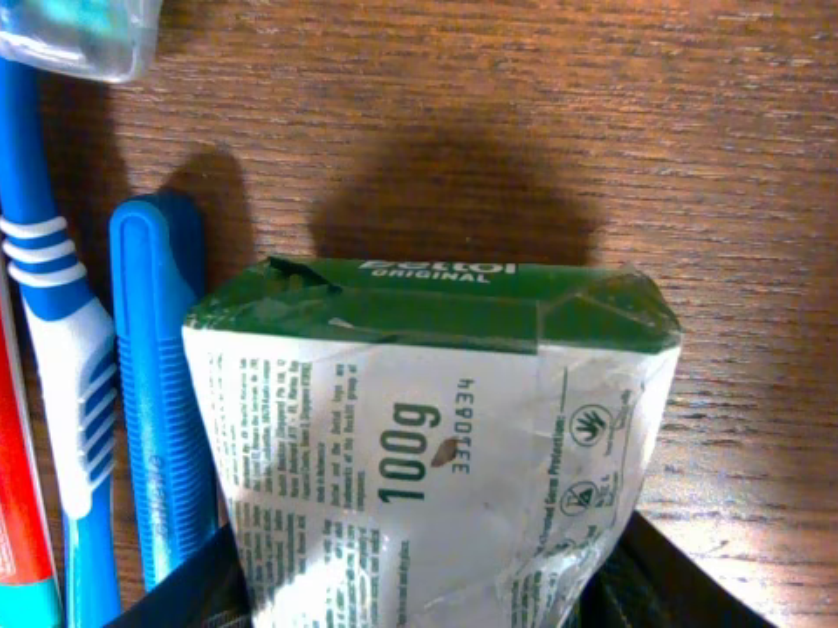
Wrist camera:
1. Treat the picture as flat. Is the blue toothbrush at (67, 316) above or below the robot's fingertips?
above
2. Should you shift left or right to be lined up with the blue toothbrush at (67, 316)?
left
